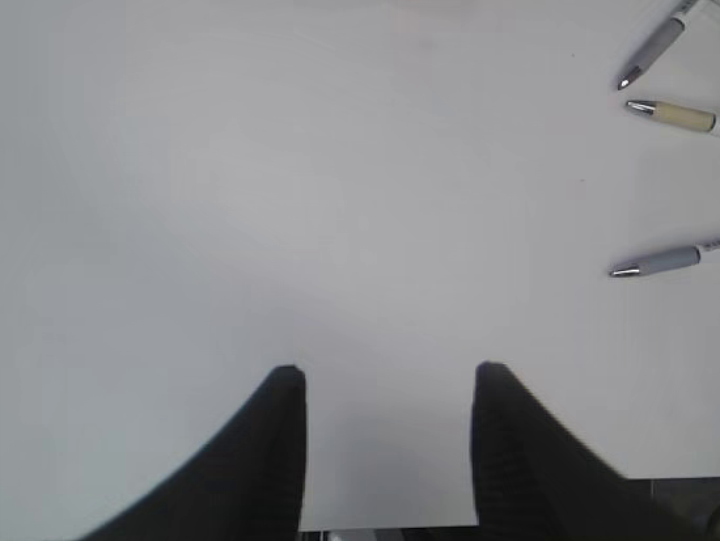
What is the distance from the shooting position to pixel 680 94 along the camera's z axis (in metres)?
0.397

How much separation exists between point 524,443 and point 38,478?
0.359 m

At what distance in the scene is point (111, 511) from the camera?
0.376 meters

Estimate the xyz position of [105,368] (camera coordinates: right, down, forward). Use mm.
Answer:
(-143, 55, 372)

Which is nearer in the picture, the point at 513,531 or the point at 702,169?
the point at 513,531

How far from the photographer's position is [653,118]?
393 mm

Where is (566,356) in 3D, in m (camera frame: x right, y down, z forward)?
(0.126, 0.053, 0.396)

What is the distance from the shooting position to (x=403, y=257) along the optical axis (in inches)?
15.14

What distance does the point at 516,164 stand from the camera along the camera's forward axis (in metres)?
0.389

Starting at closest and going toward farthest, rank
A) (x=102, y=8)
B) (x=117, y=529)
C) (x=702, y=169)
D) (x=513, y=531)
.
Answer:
(x=117, y=529) < (x=513, y=531) < (x=102, y=8) < (x=702, y=169)

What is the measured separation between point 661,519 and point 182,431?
0.339m

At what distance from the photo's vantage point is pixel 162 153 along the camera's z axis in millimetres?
371

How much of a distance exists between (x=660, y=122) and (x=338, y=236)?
0.212m

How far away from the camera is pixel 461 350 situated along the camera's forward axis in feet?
1.279

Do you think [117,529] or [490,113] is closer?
[117,529]

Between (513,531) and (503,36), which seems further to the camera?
(503,36)

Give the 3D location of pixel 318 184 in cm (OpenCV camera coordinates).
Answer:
(-2.4, -5.1, 37.9)

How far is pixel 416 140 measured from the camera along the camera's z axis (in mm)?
383

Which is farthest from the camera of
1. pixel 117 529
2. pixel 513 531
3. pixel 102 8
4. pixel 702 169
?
pixel 702 169

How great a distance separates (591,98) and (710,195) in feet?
0.321

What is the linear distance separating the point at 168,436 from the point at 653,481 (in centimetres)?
29.8

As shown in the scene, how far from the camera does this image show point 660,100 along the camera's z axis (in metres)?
0.396

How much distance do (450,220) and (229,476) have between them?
31.7 centimetres
